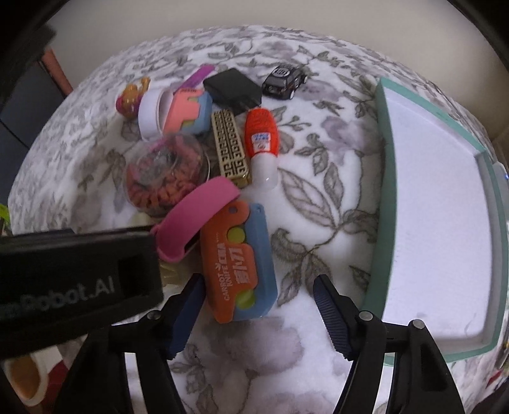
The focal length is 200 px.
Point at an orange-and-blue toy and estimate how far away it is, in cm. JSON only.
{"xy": [234, 239], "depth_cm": 11.0}
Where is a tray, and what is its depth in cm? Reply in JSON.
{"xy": [425, 243], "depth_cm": 12.0}
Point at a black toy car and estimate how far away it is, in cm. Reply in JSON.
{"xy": [282, 84], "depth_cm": 15.6}
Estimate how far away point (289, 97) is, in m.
0.171
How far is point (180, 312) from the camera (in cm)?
7.5
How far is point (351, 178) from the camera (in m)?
0.143
